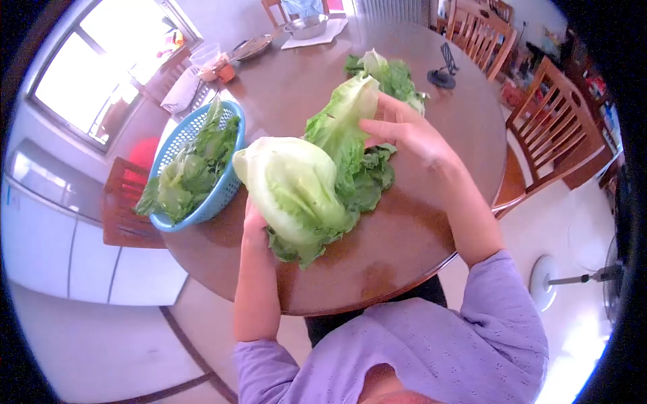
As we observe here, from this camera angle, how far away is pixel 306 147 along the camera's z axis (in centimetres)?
17.2

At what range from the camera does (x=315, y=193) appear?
169 mm

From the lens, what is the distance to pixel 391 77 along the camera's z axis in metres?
0.351

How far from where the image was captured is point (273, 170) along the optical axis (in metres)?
0.154

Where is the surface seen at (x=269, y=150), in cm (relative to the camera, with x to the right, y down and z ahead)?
(-3.6, -5.1, 15.3)

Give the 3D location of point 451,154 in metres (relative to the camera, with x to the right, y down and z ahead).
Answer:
(0.168, -0.074, 0.207)

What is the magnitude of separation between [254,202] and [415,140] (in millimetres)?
185

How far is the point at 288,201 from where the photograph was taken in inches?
6.58

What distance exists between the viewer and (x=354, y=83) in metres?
0.209

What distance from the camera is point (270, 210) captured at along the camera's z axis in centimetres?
16.7

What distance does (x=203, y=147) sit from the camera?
36.3 cm

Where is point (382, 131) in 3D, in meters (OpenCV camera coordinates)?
(0.077, -0.097, 0.217)

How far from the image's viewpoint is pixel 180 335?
115.3cm

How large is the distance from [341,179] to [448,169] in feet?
0.456

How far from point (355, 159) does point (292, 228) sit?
131 mm
